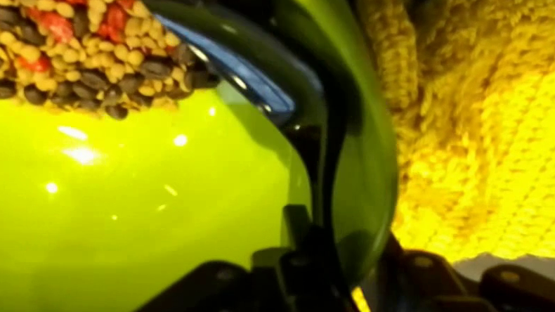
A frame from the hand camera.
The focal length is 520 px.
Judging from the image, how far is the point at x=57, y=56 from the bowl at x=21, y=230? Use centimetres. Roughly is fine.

8 cm.

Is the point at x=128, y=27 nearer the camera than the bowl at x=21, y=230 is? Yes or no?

Yes.

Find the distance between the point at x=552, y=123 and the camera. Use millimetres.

238 mm.

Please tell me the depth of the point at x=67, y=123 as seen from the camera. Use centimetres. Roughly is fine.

21 cm.

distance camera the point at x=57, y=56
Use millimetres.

182 mm.

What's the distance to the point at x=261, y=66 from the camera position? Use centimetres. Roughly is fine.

14 cm.

